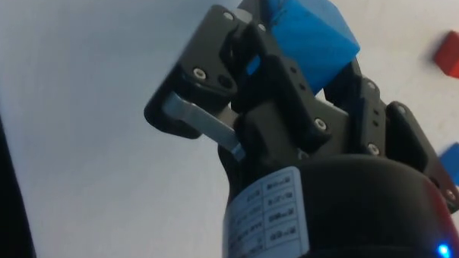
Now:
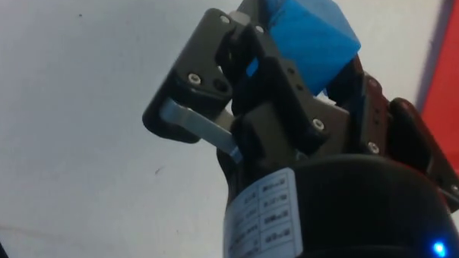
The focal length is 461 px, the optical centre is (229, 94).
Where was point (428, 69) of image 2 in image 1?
out of view
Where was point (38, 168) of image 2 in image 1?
[110, 216]
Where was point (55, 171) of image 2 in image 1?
[127, 220]
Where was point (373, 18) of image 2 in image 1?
out of view
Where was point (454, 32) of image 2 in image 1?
out of view
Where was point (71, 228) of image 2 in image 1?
out of view
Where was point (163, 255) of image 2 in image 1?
out of view
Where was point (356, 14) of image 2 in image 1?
out of view
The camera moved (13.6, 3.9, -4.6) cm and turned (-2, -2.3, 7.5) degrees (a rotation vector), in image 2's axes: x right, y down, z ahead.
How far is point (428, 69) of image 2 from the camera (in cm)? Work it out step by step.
In image 1: out of view, so can't triangulate
Depth by eye ≈ 51.3 cm
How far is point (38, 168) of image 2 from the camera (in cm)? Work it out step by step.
In image 1: (110, 216)
Lens distortion: small
Without the rotation = (110, 216) rotated by (2, 2.3, -7.5) degrees = (146, 211)
Shift in x = 146 - 38 = 108 px
Pixels from centre = 146 - 229 = -83 px
Depth = (focal length * move right - pixels from centre * move ahead) / shift = (461 * 13.6 - (-83) * (-4.6)) / 108 = (6269.6 - 381.8) / 108 = 5887.8 / 108 = 54.5 cm
